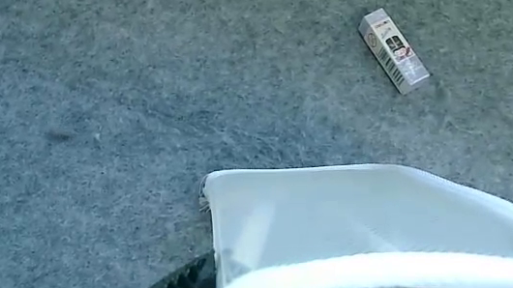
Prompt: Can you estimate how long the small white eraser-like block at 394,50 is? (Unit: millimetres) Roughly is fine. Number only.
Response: 61

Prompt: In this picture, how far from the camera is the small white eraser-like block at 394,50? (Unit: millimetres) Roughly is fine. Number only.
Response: 291

